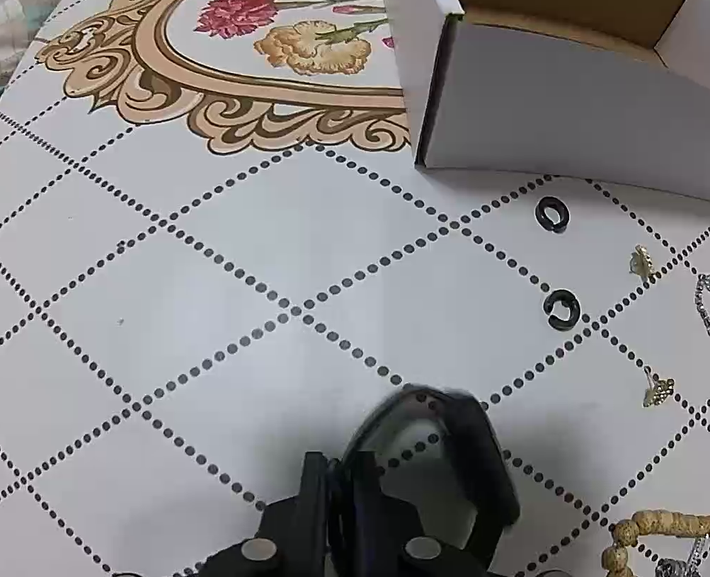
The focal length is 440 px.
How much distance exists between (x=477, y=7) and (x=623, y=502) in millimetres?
242

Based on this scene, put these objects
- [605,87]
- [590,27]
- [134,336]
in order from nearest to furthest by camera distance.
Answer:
[605,87]
[134,336]
[590,27]

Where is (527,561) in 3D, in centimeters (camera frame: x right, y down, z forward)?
(6.0, 8.8, 11.6)

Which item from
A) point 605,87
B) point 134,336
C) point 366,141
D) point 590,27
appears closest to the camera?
point 605,87

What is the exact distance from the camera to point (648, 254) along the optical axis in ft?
0.502

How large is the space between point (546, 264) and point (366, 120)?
0.089 meters

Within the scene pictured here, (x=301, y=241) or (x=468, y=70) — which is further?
(x=301, y=241)

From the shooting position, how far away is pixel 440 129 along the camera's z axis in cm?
14.0

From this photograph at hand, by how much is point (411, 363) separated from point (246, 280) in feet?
0.203

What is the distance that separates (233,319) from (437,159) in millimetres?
94

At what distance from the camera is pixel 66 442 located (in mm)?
125

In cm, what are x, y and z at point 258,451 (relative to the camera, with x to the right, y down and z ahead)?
(-3.0, 5.1, 12.7)

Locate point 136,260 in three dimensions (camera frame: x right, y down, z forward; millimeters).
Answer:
(-81, -13, 148)

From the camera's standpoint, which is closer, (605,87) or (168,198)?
(605,87)

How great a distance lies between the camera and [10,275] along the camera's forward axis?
0.479ft

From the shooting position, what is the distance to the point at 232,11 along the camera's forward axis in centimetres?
19.6

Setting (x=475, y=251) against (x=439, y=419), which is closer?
(x=439, y=419)

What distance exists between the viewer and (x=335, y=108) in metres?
0.171

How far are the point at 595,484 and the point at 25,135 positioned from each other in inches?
11.98

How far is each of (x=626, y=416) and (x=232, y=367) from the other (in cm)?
14.1

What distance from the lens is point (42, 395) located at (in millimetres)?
130

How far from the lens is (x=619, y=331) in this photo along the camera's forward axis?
0.142 meters

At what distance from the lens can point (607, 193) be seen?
161 millimetres
